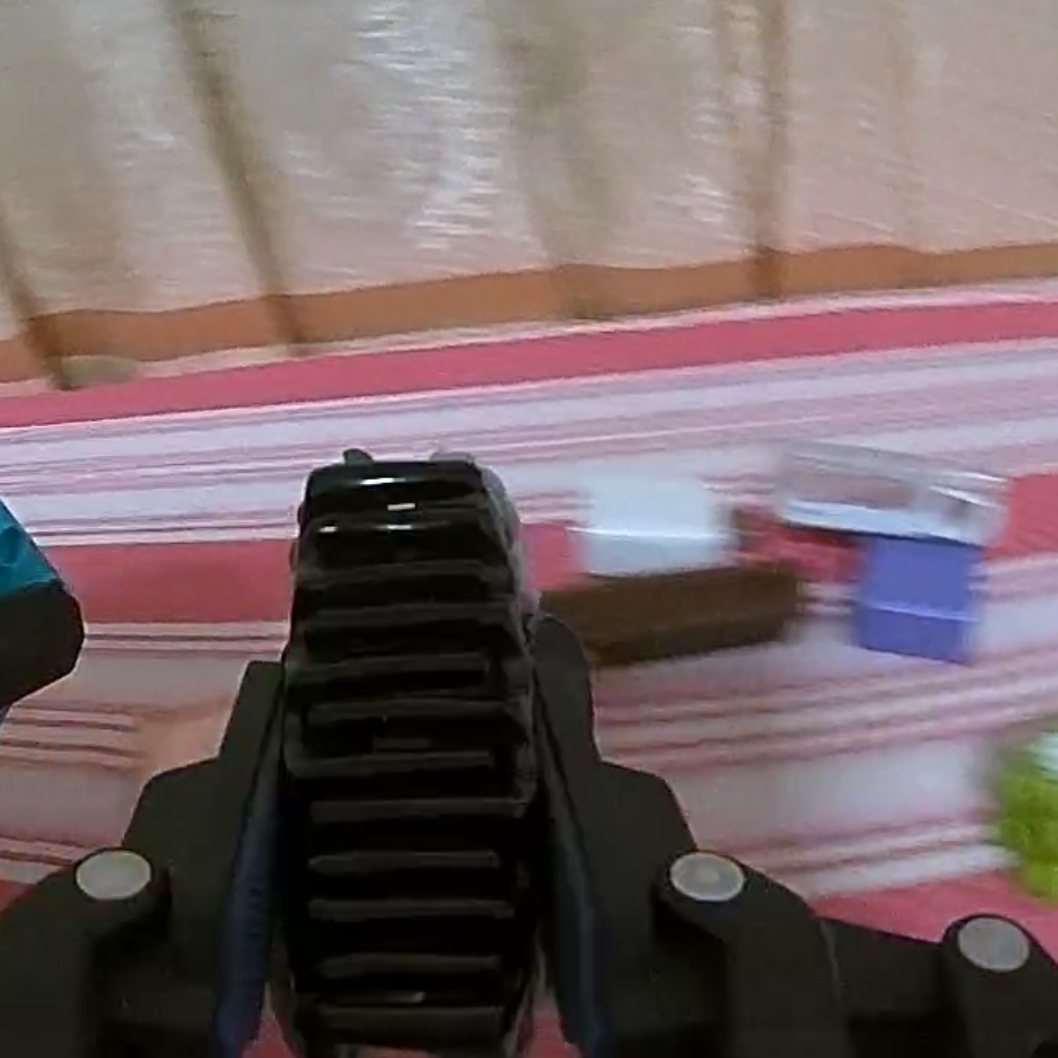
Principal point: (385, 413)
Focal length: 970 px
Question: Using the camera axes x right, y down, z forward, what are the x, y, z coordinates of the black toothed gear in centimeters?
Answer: (0.1, 2.6, 10.4)

